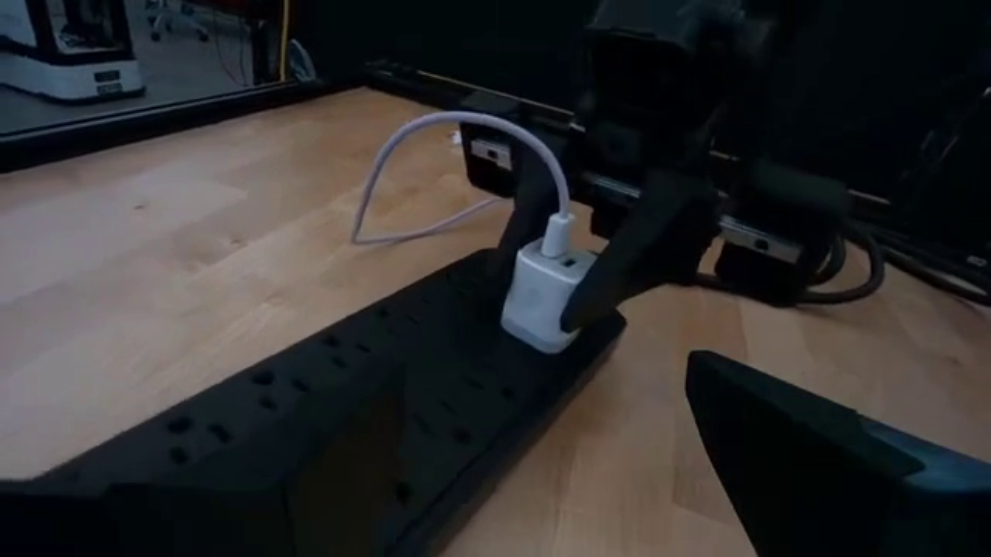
Question: If the gripper ignored the item closer to the image's bottom edge, which of the white charger at column 544, row 294 or the power strip at column 310, row 418 would it pick?
Answer: The white charger

Question: To bring the camera into contact with one of the power strip at column 310, row 418 or the white charger at column 544, row 294, which needs less travel?
Answer: The power strip

Question: Relative to the white charger at column 544, row 294, does the power strip at column 310, row 418 belong to the foreground or the background of the shot?
Answer: The foreground

Question: If the power strip at column 310, row 418 were pushed sideways toward the image's middle, would it go right or left?
Answer: Right

Question: Put a dot at the midpoint of the white charger at column 544, row 294 and the power strip at column 310, row 418: is the power strip at column 310, row 418 to the dot's left or right?
Answer: Left

